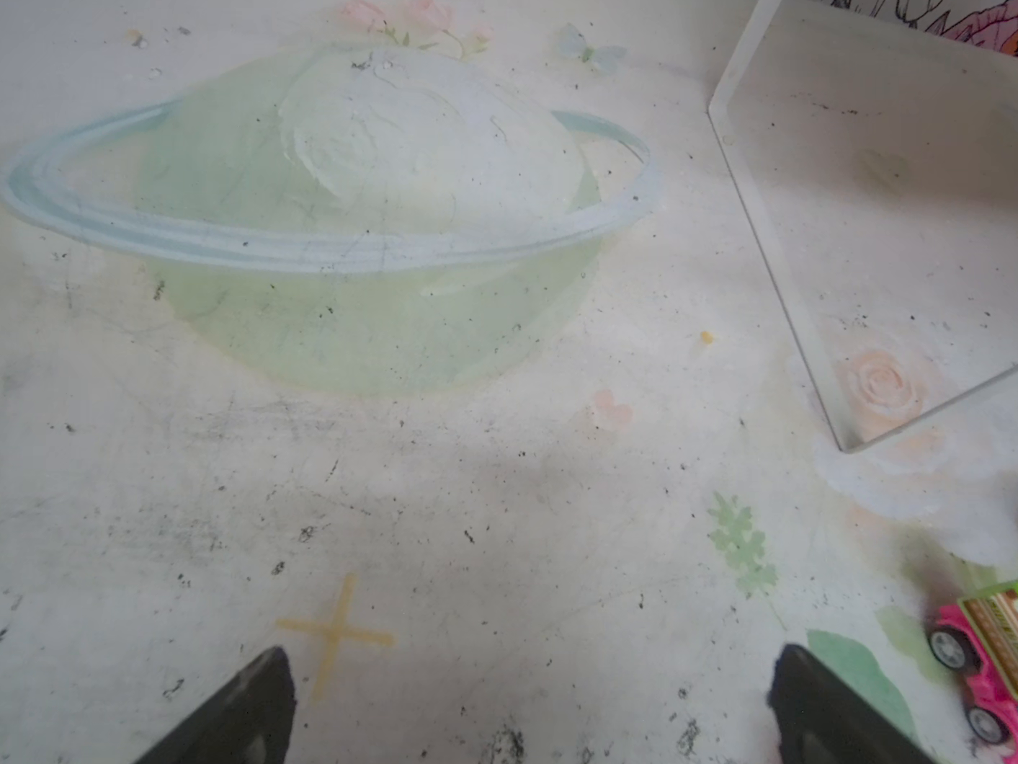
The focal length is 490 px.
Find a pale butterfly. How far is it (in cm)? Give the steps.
Location: (604, 58)
Edges: (559, 36), (619, 63)
Size in the image = sqrt((619 - 559)^2 + (63 - 36)^2) = 66 px
Physical size: about 3.9 cm
Depth = focal length * physical size / size in the image = 490 * 3.9 / 66 = 29.0 cm
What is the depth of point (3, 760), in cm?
11.9
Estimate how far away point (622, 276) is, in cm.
22.2
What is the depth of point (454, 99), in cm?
25.0
